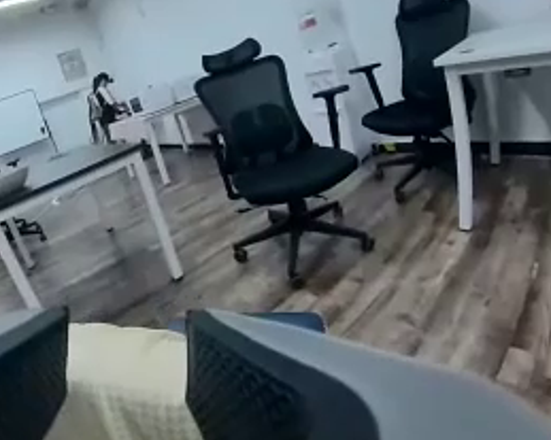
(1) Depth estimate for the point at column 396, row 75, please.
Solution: 216.2 cm.
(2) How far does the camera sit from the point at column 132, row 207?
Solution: 268.9 cm.
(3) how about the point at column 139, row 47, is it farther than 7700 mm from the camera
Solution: No.
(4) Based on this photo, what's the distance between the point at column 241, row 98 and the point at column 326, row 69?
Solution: 88.8 cm.
